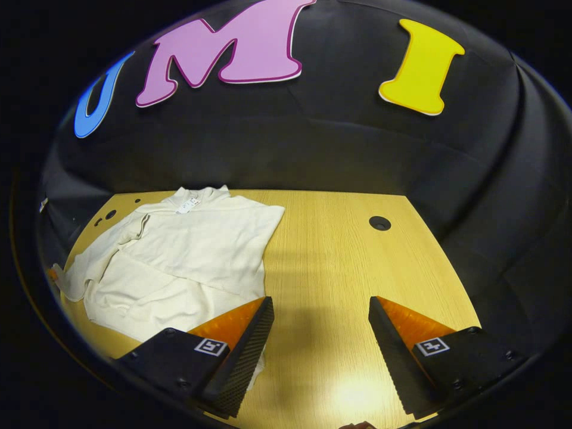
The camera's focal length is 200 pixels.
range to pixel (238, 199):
0.46 m.
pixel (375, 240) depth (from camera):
0.36 m.
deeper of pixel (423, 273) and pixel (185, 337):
Pixel (423, 273).
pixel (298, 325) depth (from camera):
0.24 m.
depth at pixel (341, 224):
0.41 m.
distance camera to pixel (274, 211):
0.42 m.
